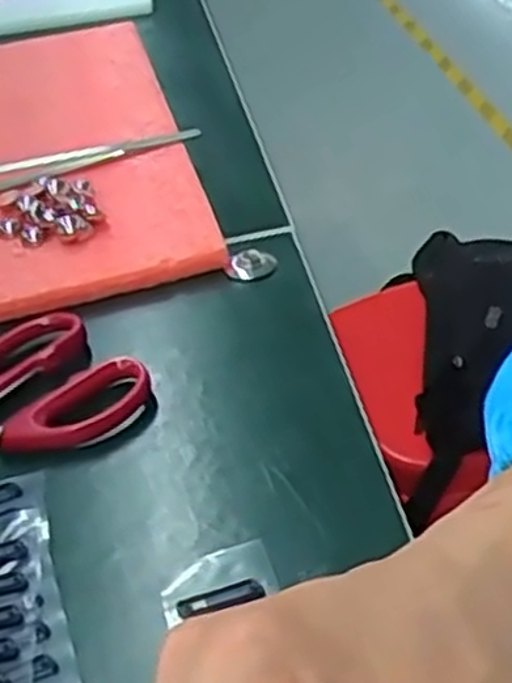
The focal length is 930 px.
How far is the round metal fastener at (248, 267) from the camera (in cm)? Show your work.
Edges: (224, 269), (277, 260)
True span ~ 2.5 cm
Apparent span = sqrt((277 - 224)**2 + (269 - 260)**2) = 54 px
Distance from the camera = focal length * true span / apparent span = 930 * 2.5 / 54 = 43.1 cm
